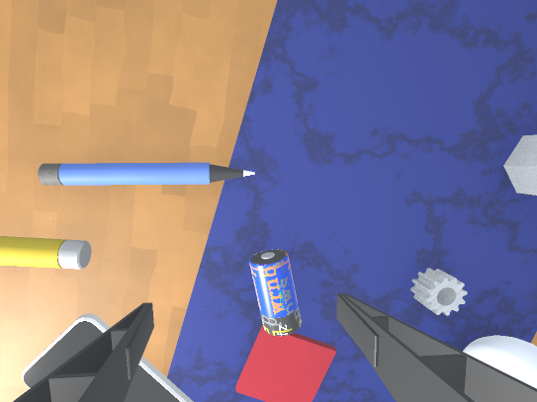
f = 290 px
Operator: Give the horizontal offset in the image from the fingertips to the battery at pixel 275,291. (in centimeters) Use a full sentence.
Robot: With respect to the gripper tips, the lateral displacement of the battery at pixel 275,291 is 2.1 centimeters right.
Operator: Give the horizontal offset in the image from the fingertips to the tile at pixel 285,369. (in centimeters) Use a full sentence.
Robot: With respect to the gripper tips, the lateral displacement of the tile at pixel 285,369 is 3.4 centimeters right.
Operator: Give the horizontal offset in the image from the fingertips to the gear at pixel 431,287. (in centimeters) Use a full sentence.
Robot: With respect to the gripper tips, the lateral displacement of the gear at pixel 431,287 is 12.9 centimeters right.
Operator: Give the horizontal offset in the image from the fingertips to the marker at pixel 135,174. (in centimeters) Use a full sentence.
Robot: With respect to the gripper tips, the lateral displacement of the marker at pixel 135,174 is 6.5 centimeters left.
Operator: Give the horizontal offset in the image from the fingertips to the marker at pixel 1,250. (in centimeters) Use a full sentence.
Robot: With respect to the gripper tips, the lateral displacement of the marker at pixel 1,250 is 15.2 centimeters left.
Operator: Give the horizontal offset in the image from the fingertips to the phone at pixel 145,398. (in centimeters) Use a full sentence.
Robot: With respect to the gripper tips, the lateral displacement of the phone at pixel 145,398 is 6.8 centimeters left.
